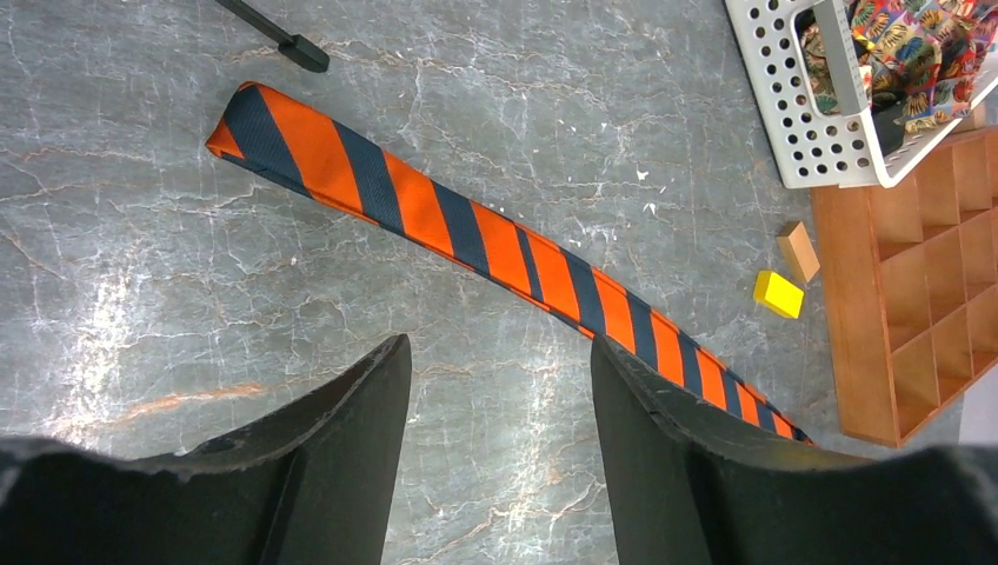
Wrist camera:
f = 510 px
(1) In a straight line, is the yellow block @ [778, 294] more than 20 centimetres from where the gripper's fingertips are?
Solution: Yes.
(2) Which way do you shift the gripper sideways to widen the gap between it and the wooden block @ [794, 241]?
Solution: left
